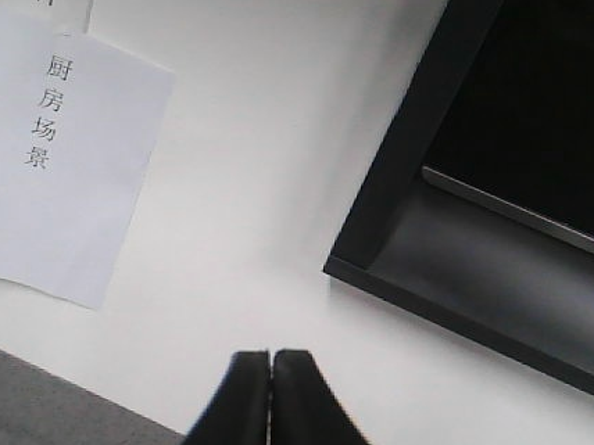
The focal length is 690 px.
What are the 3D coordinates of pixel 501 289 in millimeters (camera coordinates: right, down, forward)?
(177, 58, 602)

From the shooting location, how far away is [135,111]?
0.672 meters

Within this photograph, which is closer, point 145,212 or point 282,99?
point 282,99

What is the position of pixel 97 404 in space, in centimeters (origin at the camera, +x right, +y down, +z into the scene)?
(-23.1, 21.2, 79.4)

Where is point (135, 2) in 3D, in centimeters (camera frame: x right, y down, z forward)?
(-14.9, -20.4, 63.5)

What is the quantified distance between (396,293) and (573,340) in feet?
0.527

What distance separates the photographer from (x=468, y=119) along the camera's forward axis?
0.587 meters

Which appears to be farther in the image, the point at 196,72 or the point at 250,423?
the point at 196,72

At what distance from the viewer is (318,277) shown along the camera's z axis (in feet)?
2.287

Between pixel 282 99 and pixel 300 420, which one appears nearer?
pixel 300 420

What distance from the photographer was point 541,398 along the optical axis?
0.688m

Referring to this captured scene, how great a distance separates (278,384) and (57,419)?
731mm

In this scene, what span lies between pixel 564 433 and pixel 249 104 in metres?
0.449

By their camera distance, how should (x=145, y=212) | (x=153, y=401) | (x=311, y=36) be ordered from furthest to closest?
1. (x=153, y=401)
2. (x=145, y=212)
3. (x=311, y=36)

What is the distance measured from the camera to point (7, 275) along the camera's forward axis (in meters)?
0.749

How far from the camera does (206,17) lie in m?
0.627

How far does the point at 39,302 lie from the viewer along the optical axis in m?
0.780

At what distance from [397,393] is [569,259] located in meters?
0.226

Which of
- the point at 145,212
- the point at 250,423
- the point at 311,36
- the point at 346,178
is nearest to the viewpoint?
the point at 250,423

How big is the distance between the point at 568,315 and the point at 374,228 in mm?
188

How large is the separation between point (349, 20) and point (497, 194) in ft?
0.655

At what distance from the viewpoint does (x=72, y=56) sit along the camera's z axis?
2.142ft

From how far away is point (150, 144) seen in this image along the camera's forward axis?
2.249 feet
